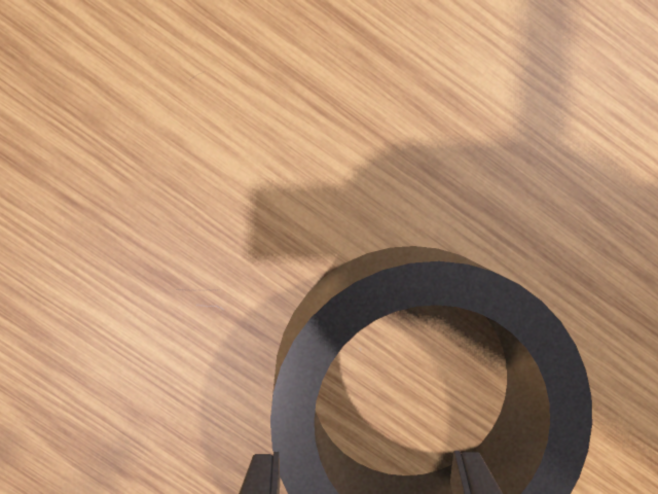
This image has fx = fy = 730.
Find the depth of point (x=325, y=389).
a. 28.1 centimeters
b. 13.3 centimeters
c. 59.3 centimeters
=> a.
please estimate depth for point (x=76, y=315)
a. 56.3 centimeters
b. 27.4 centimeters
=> b.
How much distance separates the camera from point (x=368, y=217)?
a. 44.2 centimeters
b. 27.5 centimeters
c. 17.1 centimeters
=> b.
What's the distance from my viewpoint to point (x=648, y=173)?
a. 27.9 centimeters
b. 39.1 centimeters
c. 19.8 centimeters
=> a.
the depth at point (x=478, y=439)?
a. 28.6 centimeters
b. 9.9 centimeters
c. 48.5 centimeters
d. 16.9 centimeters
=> a.
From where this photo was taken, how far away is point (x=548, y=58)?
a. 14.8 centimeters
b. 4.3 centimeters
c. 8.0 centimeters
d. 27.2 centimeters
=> d.
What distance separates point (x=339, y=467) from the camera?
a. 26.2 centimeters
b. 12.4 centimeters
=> a.
